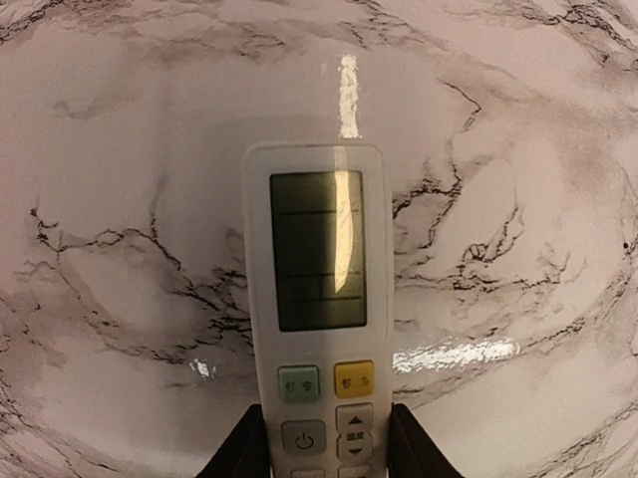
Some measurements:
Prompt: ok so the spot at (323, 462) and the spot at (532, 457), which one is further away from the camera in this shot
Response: spot at (532, 457)

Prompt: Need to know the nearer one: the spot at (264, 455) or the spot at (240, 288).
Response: spot at (264, 455)

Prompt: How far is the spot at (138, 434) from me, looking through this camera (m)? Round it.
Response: 0.10

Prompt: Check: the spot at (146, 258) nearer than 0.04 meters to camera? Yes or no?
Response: No.

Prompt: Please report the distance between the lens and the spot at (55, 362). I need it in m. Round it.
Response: 0.10

